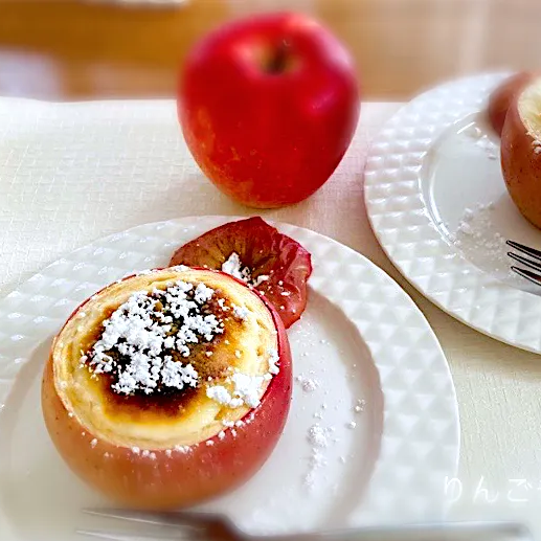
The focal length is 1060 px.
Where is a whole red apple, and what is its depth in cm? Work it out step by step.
Location: (268, 107)
Opposite edges: (255, 205), (283, 13)
Span in the image = √((283 − 255)² + (205 − 13)²) = 194 px
Real span ≈ 7.8 cm
Distance = focal length × real span ÷ span in the image = 1060 × 7.8 ÷ 194 = 42.6 cm
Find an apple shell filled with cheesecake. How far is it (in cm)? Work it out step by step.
Location: (167, 387)
Opposite edges: (59, 450), (280, 320)
Span in the image = √((280 − 59)² + (450 − 320)²) = 256 px
Real span ≈ 8.5 cm
Distance = focal length × real span ÷ span in the image = 1060 × 8.5 ÷ 256 = 35.2 cm
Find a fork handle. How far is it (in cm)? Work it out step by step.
Location: (419, 540)
Opposite edges: (251, 540), (532, 540)
Span in the image = 532 − 251 = 281 px
Real span ≈ 9.4 cm
Distance = focal length × real span ÷ span in the image = 1060 × 9.4 ÷ 281 = 35.5 cm
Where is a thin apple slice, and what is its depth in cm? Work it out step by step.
Location: (260, 260)
Opposite edges: (198, 237), (306, 285)
Span in the image = √((306 − 198)² + (285 − 237)²) = 118 px
Real span ≈ 4.8 cm
Distance = focal length × real span ÷ span in the image = 1060 × 4.8 ÷ 118 = 43.1 cm
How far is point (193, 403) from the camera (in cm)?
34.7
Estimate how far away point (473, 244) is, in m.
0.460
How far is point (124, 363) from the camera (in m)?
0.353
